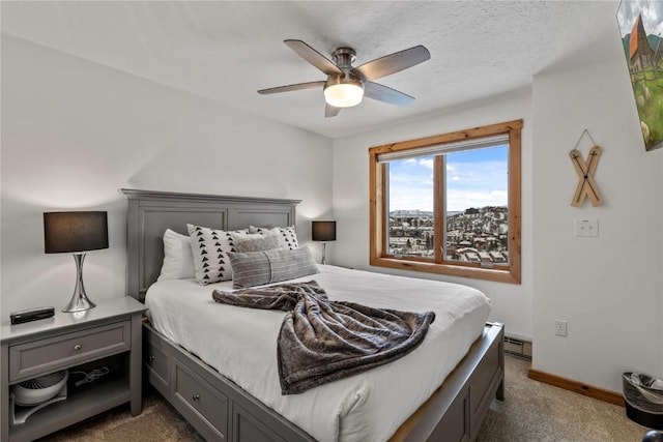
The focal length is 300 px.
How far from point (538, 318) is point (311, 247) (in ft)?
8.48

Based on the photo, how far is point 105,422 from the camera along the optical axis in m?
1.89

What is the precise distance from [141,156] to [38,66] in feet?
2.65

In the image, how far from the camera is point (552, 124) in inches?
92.9

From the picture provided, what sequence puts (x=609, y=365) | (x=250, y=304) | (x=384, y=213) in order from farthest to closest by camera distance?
(x=384, y=213), (x=609, y=365), (x=250, y=304)

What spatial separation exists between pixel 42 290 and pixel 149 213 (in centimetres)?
83

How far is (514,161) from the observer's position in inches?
113

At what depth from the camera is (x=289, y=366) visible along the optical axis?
1117mm

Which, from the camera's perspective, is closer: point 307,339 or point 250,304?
point 307,339

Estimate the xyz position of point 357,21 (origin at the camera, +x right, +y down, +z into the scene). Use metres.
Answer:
(0.16, -1.20, 1.79)

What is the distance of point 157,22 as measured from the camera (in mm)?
1805

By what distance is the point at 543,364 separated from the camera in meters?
2.39

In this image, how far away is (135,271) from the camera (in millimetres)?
2385

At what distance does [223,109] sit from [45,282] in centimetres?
207

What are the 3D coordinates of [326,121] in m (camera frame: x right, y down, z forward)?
(-0.06, -1.21, 3.64)

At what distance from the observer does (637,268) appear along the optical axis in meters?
2.03

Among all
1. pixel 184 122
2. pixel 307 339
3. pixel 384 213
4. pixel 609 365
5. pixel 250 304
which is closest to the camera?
pixel 307 339

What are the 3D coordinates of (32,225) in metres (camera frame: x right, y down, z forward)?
(-2.01, 0.03, 2.01)

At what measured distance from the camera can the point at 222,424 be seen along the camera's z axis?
4.80 feet

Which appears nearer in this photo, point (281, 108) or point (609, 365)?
point (609, 365)

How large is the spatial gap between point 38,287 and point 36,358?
24.6 inches

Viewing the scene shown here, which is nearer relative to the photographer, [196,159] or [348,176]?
[196,159]

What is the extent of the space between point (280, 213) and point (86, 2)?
2306 mm
